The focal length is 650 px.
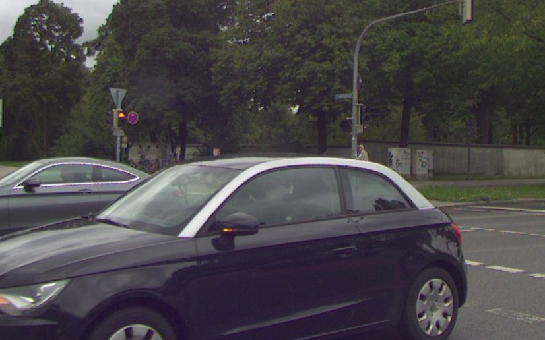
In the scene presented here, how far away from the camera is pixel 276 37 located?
3260 cm

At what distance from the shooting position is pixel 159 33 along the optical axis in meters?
36.5

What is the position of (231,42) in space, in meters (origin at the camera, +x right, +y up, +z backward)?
(-2.22, 6.50, -34.07)

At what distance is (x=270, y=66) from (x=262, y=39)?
8.21ft

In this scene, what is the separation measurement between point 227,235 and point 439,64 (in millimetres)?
30003

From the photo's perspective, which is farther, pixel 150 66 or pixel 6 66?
pixel 6 66

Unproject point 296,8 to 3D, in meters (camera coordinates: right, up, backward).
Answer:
(1.17, 7.80, -32.48)

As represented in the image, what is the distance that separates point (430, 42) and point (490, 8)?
357 cm

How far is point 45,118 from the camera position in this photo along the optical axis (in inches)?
2862

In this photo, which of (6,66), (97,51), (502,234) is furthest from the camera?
(6,66)

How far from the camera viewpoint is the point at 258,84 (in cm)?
3383

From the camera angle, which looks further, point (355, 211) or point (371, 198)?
point (371, 198)

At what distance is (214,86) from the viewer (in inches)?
1532

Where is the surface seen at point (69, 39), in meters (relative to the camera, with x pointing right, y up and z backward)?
(-22.54, 13.96, -70.14)

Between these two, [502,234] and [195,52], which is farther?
[195,52]

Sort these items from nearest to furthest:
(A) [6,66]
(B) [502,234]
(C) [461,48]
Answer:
(B) [502,234] < (C) [461,48] < (A) [6,66]

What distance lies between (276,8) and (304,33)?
1.81 metres

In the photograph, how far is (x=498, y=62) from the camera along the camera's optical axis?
89.5 ft

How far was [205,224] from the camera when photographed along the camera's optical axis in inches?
156

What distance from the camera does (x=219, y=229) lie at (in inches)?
156

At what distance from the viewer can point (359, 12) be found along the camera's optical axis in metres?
35.4

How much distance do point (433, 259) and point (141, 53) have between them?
3312 cm

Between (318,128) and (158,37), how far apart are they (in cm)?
1049
